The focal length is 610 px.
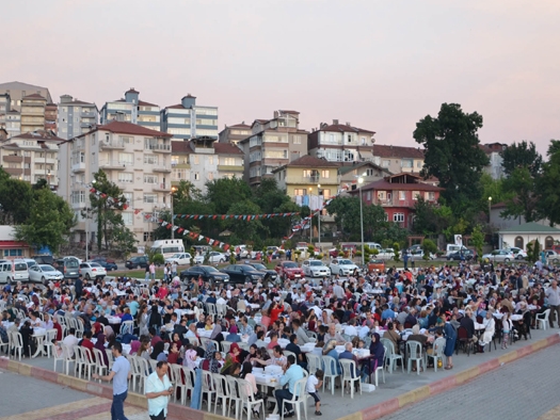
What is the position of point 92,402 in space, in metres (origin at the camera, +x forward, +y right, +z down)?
(12.31, -3.84, 3.94)

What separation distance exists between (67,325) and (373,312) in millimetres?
9447

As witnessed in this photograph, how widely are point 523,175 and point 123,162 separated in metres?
50.3

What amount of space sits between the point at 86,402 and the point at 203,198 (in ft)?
204

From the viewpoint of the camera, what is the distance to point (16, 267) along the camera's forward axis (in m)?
40.8

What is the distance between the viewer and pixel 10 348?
17.1 metres

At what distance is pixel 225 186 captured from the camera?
71934 millimetres

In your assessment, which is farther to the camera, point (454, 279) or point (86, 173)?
point (86, 173)

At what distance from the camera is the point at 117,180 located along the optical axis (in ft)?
233

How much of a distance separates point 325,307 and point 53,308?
9309 millimetres

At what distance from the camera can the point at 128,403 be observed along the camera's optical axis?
12.1 meters

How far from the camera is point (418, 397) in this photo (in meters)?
12.4

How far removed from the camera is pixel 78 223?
72.2m

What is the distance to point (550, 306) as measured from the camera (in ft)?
72.1

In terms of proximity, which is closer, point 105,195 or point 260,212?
point 105,195

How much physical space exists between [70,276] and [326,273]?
18.1 meters

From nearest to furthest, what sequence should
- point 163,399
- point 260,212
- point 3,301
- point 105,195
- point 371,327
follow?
1. point 163,399
2. point 371,327
3. point 3,301
4. point 105,195
5. point 260,212

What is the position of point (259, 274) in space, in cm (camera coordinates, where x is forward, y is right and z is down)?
(3851, -129, 408)

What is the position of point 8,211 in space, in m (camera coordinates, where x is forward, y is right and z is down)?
(70.65, -31.72, 0.20)

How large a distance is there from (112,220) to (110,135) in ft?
46.8

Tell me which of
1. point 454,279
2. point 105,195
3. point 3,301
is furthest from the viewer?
point 105,195

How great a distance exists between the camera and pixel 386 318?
17.7 m

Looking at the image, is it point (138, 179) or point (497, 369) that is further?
point (138, 179)
